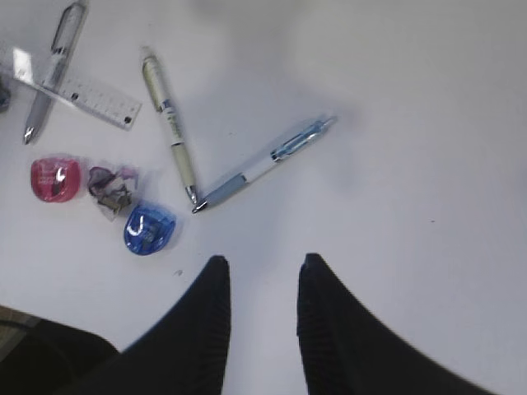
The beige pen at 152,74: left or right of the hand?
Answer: left
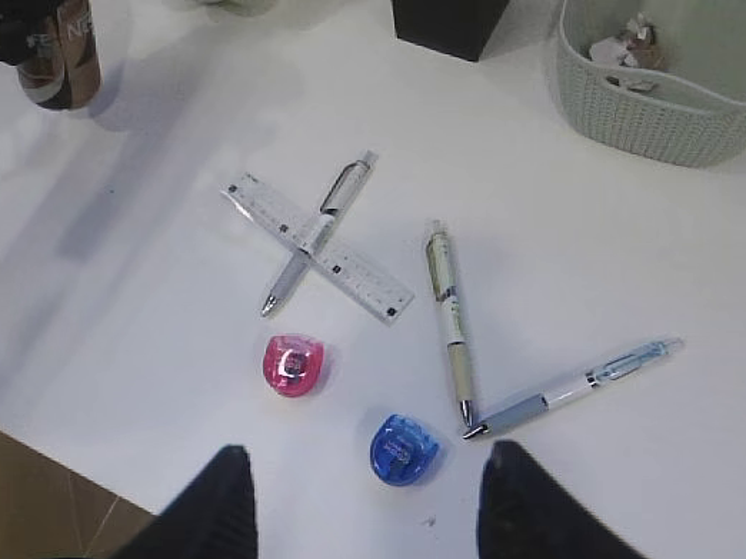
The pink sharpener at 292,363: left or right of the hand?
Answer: left
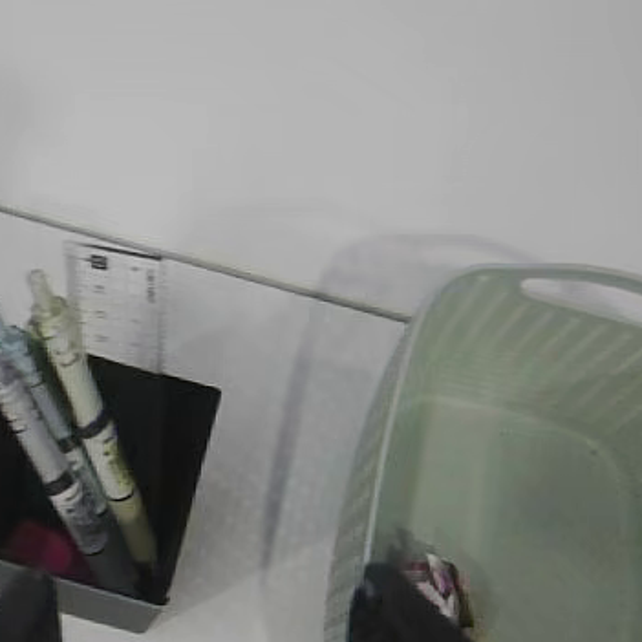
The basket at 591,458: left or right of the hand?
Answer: right
